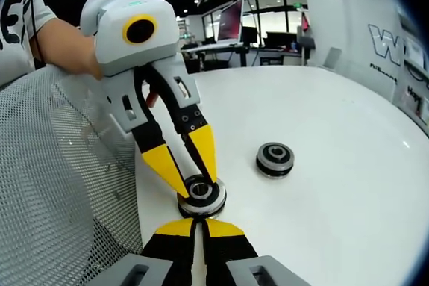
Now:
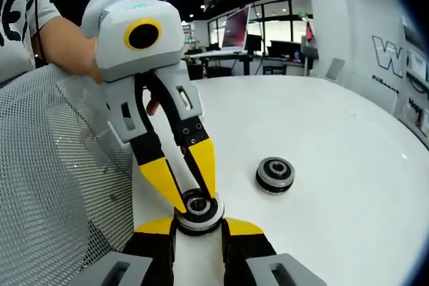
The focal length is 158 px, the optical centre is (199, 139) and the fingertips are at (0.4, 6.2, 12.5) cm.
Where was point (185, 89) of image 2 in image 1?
[183, 80]
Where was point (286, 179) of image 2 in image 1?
[285, 163]
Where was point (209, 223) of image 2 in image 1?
[211, 207]
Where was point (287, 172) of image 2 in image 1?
[286, 156]
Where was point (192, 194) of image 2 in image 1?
[194, 180]
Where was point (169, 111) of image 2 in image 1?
[168, 101]
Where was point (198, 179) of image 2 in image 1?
[199, 165]
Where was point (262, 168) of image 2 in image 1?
[262, 152]
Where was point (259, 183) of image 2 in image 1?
[259, 167]
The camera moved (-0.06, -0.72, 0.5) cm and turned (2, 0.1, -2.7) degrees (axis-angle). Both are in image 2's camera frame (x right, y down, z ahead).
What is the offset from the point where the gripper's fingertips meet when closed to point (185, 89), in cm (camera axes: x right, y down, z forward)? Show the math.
Same point in image 1: (183, 80)
Lens distortion: small
With the camera's turn undone = (183, 80) rotated by (-2, -0.1, 2.7) degrees = (186, 86)
Shift in y = 86 - 89 = -3 px, too small to triangulate
Depth: about 13.2 cm
Right of the camera = (x - centre x) * depth / focal length = (185 - 199) * 13.2 / 158 = -1.2 cm
Down from the camera = (y - centre y) * depth / focal length = (89 - 139) * 13.2 / 158 = -4.2 cm
Offset = (right, down, depth) - fingertips = (-1.2, -4.2, 13.2) - (0.4, 6.2, 12.5) = (-1.6, -10.4, 0.7) cm
Between the fingers? no
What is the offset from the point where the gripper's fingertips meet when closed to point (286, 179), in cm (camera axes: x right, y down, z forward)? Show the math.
Same point in image 1: (285, 163)
Lens distortion: too large to triangulate
Depth: about 13.5 cm
Right of the camera: about 8.5 cm
Down from the camera: about 3.9 cm
Offset = (right, down, depth) - fingertips = (8.5, 3.9, 13.5) - (0.4, 6.2, 12.5) = (8.1, -2.3, 1.0) cm
Between the fingers? no
